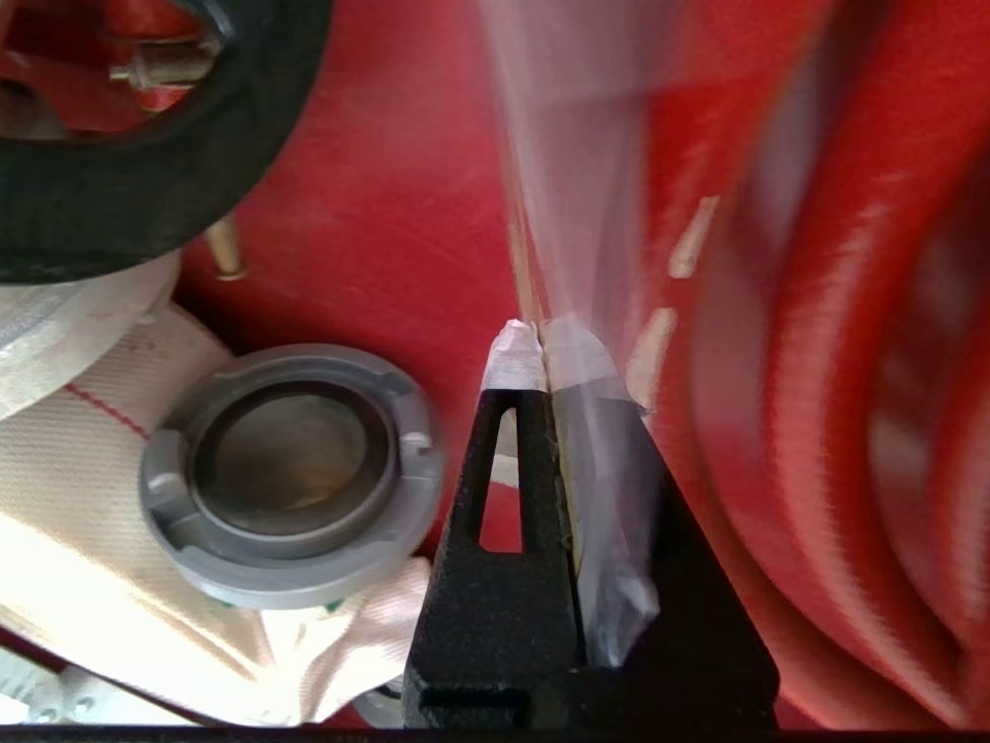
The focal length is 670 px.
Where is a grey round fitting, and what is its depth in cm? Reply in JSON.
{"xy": [294, 452], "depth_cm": 25.7}
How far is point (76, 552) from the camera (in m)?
0.232
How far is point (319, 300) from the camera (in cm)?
26.4
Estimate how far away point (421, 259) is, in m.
0.234
